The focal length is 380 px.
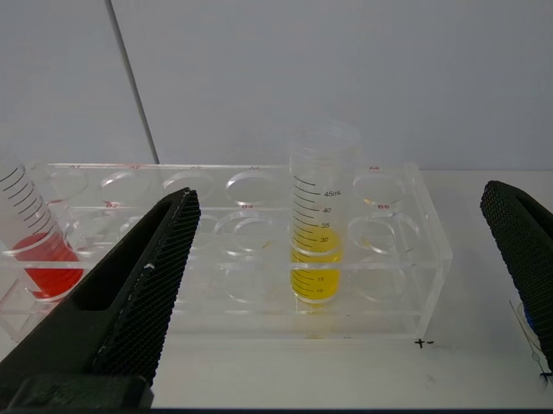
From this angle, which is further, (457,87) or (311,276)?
(457,87)

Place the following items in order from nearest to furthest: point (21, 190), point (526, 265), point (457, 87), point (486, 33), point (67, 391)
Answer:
point (67, 391) < point (526, 265) < point (21, 190) < point (486, 33) < point (457, 87)

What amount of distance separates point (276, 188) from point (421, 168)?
18.3 cm

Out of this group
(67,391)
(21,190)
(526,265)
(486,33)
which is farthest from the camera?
(486,33)

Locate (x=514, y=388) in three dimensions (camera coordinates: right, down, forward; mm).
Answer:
(128, 98, 188)

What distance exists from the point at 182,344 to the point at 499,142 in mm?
308

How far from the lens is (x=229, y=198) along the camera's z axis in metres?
0.236

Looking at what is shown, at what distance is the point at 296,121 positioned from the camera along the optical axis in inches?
12.68

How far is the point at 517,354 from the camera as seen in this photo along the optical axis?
0.202 meters

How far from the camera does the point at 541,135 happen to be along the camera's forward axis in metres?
0.314

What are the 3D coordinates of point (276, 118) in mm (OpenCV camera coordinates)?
(0, -76, 321)

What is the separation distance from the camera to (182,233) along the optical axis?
0.378 ft

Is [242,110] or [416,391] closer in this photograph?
[416,391]

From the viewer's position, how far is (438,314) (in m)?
0.226

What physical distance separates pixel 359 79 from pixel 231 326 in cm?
20.7

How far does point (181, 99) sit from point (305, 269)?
0.198 meters

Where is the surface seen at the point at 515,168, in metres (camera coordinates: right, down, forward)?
(0.229, -0.037, 0.338)

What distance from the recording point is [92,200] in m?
0.241

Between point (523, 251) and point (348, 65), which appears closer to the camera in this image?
point (523, 251)

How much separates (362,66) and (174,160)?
0.187 metres

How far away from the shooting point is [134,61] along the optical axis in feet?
0.978

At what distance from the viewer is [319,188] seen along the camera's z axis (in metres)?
0.155

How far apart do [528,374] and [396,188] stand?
12.7cm
